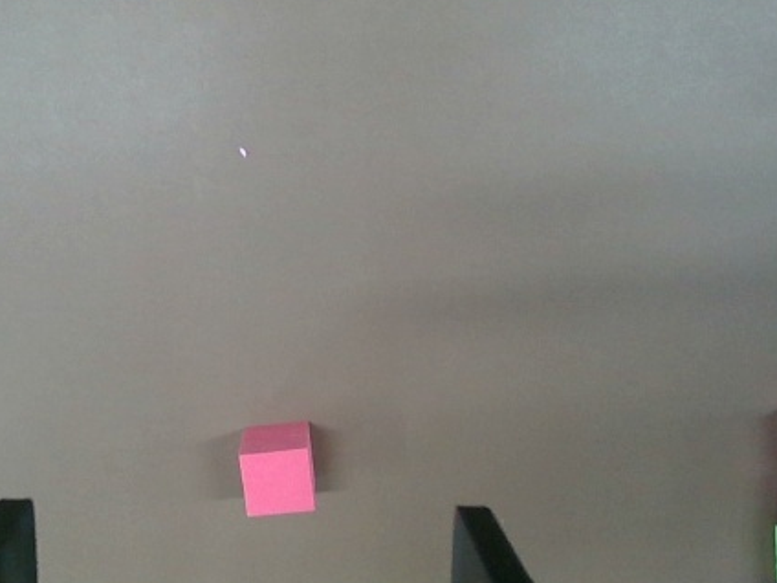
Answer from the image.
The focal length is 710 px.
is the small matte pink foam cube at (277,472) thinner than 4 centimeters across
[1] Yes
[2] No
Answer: 2
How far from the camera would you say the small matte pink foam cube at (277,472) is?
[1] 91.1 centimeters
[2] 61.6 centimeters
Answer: 2
